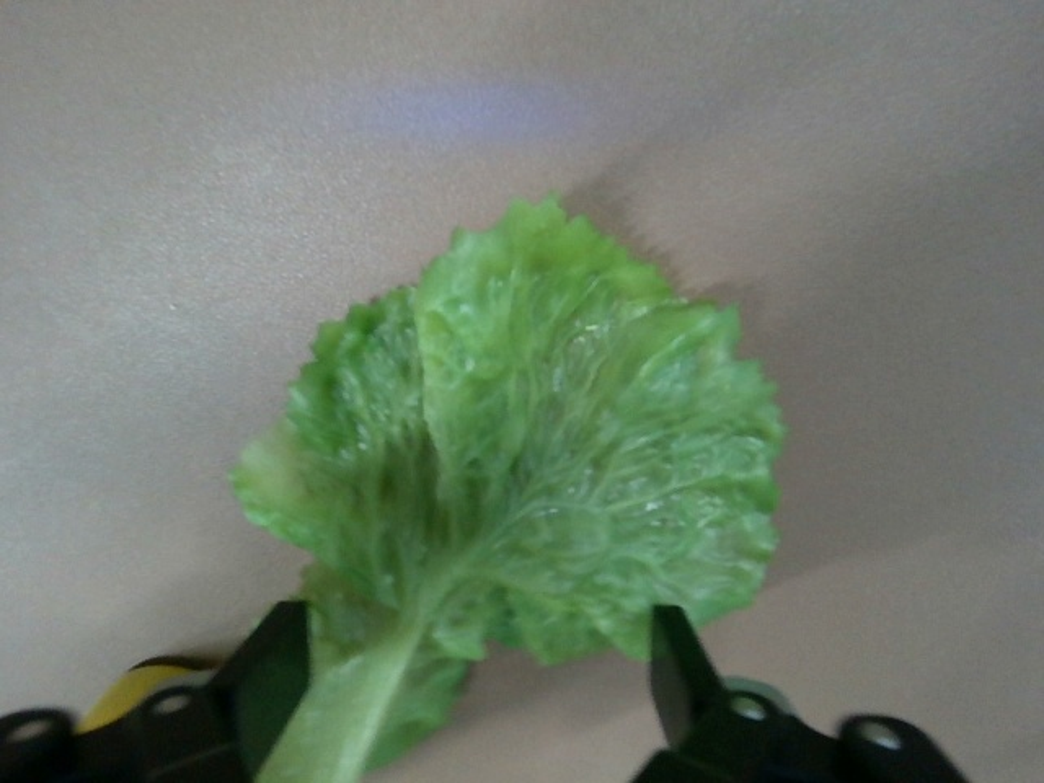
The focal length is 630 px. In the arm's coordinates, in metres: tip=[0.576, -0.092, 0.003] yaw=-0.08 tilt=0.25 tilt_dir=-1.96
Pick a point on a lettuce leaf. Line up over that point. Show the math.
Lettuce leaf: at (524, 449)
Where the gripper would land: (484, 623)
Offset right in the image ≈ 0.012 m
Offset up in the image ≈ 0.055 m
Image right, in the arm's axes = (cos(yaw), sin(yaw)) = (cos(-0.08), sin(-0.08)) = (0.997, -0.080)
Image up, in the arm's axes = (-sin(yaw), cos(yaw)) = (0.080, 0.997)
Move = offset right × image right + offset up × image up = 0.012 × (0.997, -0.080) + 0.055 × (0.080, 0.997) = (0.016, 0.054) m
Target = tip + move = (0.576, -0.092) + (0.016, 0.054) = (0.592, -0.038) m
Distance to move = √(0.016² + 0.054²) = 0.056 m
Lined up to begin with (within 0.02 m)? 0.056 ≥ 0.02, so no
